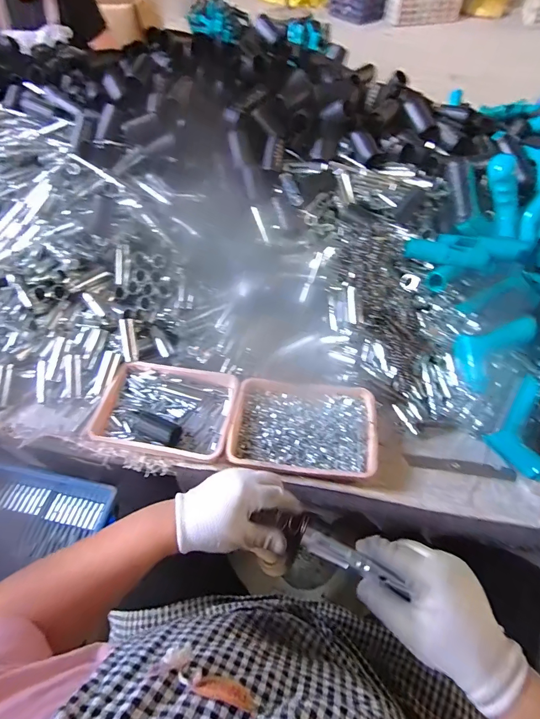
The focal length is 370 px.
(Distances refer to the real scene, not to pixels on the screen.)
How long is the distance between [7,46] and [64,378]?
2.138 ft

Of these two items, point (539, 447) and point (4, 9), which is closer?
point (539, 447)

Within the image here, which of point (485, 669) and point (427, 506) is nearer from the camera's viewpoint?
point (485, 669)

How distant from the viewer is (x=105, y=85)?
24.31 inches

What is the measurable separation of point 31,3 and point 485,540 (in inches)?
84.24

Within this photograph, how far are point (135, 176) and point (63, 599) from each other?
2.147ft

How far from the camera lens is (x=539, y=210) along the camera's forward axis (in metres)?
0.598

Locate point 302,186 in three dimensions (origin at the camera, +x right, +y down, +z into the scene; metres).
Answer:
(0.057, -0.301, 0.643)

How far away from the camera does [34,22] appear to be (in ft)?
4.599

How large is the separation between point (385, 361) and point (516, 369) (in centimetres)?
18.6

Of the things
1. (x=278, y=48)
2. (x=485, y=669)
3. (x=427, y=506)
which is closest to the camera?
(x=485, y=669)

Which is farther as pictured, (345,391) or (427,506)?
(345,391)

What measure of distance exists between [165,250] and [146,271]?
0.191ft

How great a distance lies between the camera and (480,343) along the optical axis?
1.757 ft

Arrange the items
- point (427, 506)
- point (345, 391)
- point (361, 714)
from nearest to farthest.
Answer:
point (361, 714)
point (427, 506)
point (345, 391)

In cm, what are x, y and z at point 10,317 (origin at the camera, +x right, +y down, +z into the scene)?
(-42.2, -6.9, 60.5)

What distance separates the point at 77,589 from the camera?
0.340 meters

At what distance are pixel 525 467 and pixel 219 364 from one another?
1.511ft

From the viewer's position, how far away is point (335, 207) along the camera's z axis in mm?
656

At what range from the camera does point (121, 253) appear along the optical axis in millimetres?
638

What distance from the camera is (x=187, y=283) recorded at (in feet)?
2.105

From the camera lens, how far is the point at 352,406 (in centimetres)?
55.5

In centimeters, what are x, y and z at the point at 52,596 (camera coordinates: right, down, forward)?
(-19.7, 21.5, 33.6)
